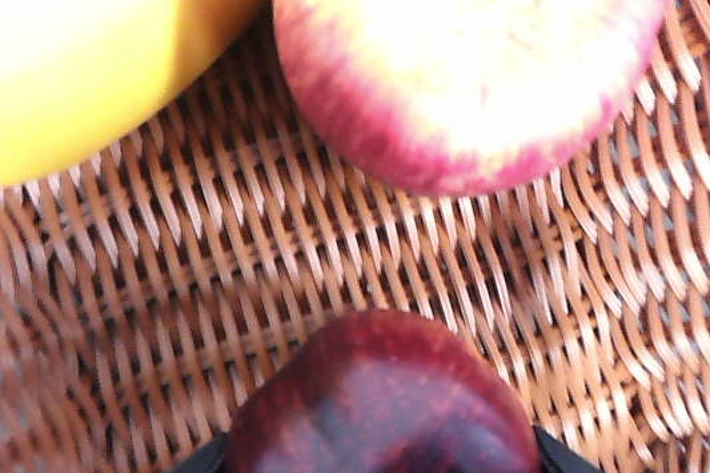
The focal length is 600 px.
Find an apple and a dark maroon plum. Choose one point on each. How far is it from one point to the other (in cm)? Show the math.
Apple: at (448, 87), depth ~ 9.3 cm
Dark maroon plum: at (382, 457), depth ~ 9.2 cm
Offset in the image plane ~ 5.7 cm
Depth offset = 9.3 - 9.2 = 0.1 cm
Total distance = sqrt(offset in the image plane**2 + depth offset**2) = sqrt(5.7**2 + 0.1**2) = 5.7 cm
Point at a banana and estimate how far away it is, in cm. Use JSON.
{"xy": [60, 67], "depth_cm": 10.0}
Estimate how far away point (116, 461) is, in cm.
14.7
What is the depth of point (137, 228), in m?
0.150
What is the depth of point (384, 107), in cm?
9.6
